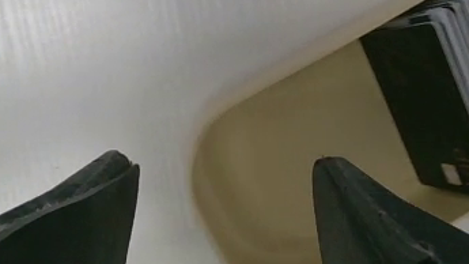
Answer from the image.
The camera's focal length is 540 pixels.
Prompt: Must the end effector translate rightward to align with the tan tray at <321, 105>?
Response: yes

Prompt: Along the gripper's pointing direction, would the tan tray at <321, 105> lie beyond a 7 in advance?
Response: no

